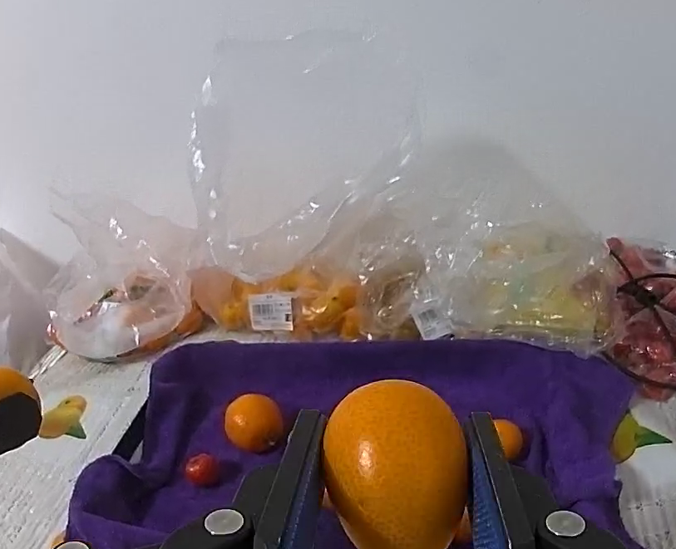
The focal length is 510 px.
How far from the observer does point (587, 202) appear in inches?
19.07

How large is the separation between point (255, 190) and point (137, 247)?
0.131m

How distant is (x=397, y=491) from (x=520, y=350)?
31.5 cm

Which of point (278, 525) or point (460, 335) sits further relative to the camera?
point (460, 335)

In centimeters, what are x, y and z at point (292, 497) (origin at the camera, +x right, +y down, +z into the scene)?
(-0.9, 3.9, 8.4)

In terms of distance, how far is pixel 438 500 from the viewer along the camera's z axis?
0.093 meters

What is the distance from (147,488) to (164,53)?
43.7 centimetres

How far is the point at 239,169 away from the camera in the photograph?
358 mm

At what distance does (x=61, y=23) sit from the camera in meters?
0.506

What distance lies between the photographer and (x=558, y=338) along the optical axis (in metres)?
0.348

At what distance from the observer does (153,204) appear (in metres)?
0.608

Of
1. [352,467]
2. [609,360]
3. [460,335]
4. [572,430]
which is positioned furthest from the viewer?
[460,335]

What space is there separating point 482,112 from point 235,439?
0.370 meters

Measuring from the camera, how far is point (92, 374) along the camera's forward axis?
503mm

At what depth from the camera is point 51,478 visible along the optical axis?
0.372 metres

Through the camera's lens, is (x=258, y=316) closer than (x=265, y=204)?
No

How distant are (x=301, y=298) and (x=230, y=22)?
0.294m

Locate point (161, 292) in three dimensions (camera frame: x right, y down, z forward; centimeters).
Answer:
(-15.5, 1.5, 43.0)

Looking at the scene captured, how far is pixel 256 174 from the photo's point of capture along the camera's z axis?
0.375m

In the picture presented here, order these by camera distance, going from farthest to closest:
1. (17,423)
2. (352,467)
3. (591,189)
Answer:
(591,189), (17,423), (352,467)

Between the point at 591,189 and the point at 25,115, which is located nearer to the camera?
the point at 591,189

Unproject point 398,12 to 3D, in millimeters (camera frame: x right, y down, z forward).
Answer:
(52, -249, 439)

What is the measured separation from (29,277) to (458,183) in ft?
1.981
